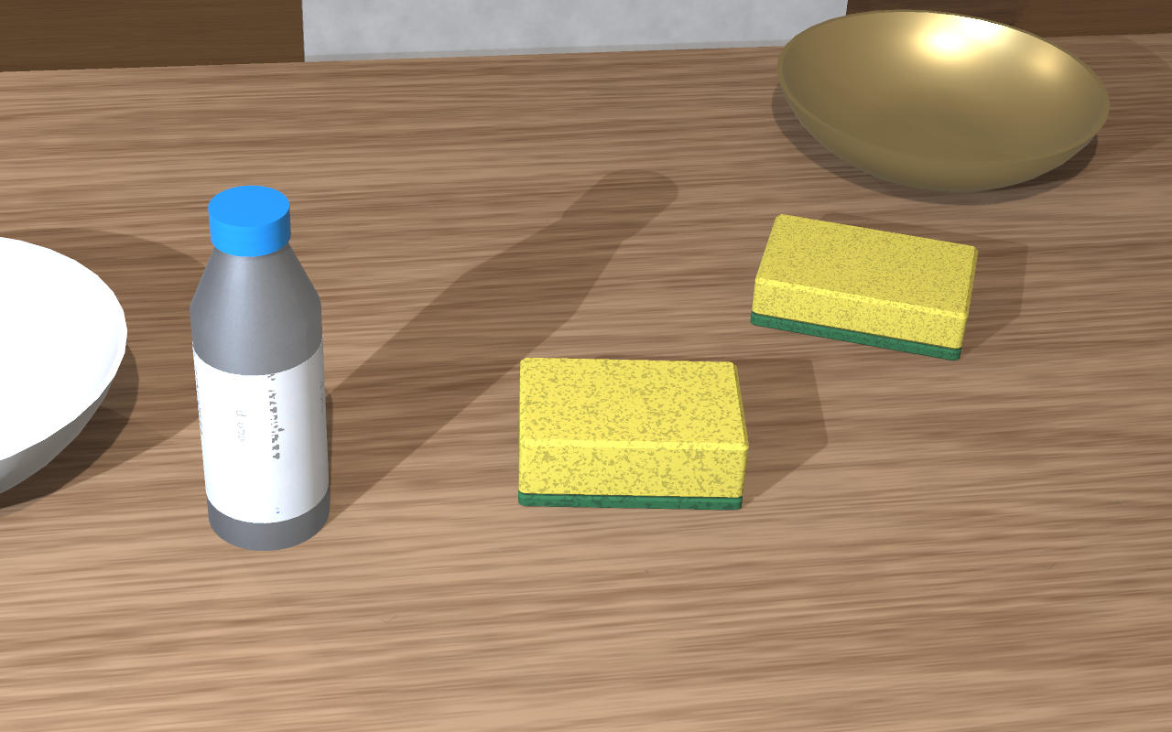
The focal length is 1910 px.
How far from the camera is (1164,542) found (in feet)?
2.66

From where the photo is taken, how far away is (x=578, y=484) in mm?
802

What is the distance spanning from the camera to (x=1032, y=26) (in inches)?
103.80

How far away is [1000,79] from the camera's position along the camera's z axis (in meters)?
1.11

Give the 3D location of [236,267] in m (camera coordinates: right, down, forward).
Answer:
(-0.130, -0.037, 0.711)

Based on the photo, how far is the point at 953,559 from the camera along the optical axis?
79.4 centimetres

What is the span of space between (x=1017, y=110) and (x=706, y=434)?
40.0 cm

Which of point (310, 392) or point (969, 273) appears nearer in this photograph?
point (310, 392)

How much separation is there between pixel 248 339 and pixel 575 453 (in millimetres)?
151

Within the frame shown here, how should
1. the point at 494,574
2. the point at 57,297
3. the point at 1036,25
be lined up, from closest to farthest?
1. the point at 494,574
2. the point at 57,297
3. the point at 1036,25

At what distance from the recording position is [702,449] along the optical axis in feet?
2.60

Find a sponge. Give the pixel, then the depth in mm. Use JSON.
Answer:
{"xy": [865, 286], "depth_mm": 911}

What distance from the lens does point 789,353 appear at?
0.91m

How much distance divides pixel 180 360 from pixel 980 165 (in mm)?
414

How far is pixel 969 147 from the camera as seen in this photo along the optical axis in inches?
42.31

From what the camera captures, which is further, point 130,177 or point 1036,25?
point 1036,25

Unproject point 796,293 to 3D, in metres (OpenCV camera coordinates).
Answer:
(0.100, -0.035, 0.910)

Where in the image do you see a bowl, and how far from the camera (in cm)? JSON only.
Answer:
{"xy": [940, 98], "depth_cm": 111.6}

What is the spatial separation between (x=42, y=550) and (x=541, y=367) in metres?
0.22
